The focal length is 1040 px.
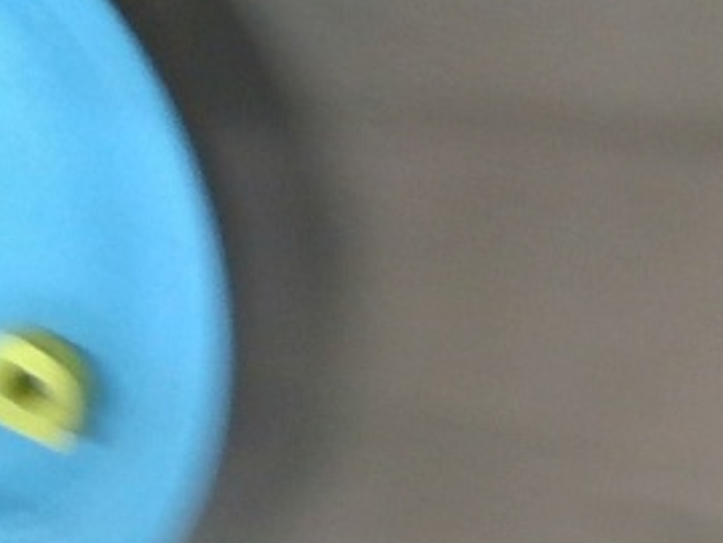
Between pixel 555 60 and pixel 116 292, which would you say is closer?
pixel 555 60

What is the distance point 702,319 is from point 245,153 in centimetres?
9.4

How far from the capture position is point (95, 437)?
23.7 cm

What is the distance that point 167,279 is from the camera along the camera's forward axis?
0.215 m

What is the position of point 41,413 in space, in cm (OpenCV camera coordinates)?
(-7.2, 3.2, 23.5)

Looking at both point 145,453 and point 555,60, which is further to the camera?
point 145,453

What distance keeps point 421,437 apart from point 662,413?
0.050m

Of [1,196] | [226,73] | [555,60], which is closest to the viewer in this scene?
[555,60]

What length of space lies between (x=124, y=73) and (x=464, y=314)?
7.9 cm

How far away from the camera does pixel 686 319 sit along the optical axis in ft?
0.625

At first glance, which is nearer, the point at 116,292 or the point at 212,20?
the point at 212,20

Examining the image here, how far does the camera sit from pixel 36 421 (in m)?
0.236

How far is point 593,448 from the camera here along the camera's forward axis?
0.671 feet

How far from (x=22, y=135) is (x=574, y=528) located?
14.1 cm

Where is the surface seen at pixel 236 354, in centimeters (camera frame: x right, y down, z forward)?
(-2.7, 1.8, 22.4)

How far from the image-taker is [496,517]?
0.216 meters

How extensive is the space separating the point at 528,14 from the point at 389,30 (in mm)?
25

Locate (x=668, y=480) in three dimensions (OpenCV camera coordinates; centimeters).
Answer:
(6.1, 4.1, 20.1)

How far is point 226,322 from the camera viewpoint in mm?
222

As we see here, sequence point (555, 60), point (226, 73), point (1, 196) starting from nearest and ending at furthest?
point (555, 60)
point (226, 73)
point (1, 196)

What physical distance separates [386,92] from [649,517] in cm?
9.9

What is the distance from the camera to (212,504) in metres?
0.240

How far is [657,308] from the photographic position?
19.2 centimetres
